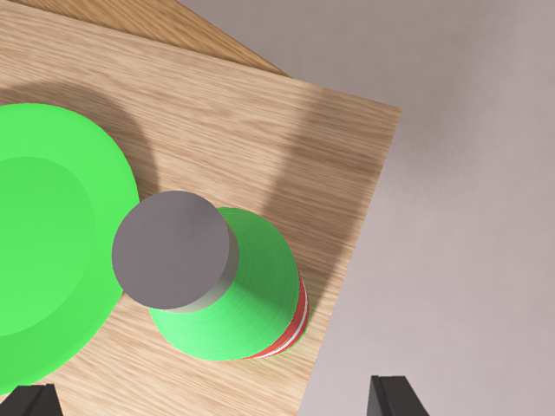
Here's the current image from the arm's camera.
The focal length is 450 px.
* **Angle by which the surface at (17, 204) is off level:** 0 degrees
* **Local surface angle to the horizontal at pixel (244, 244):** 67 degrees
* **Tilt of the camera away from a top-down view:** 19 degrees
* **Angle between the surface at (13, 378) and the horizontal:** 21 degrees
